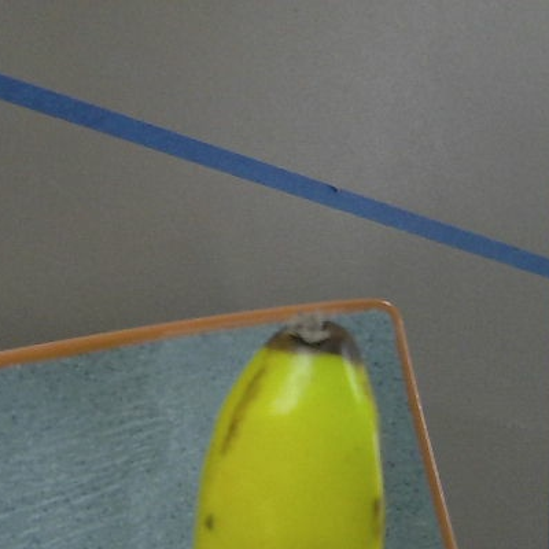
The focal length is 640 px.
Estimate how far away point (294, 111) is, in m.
0.282
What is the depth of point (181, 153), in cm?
26.1
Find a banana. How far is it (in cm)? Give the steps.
Location: (287, 548)
Endpoints: (201, 483), (383, 501)
Span in the image = √((383 - 201)² + (501 - 483)²) = 183 px
Actual span ≈ 3.6 cm
Distance = focal length · actual span / span in the image = 640 · 3.6 / 183 = 12.6 cm
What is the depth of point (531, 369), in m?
0.307
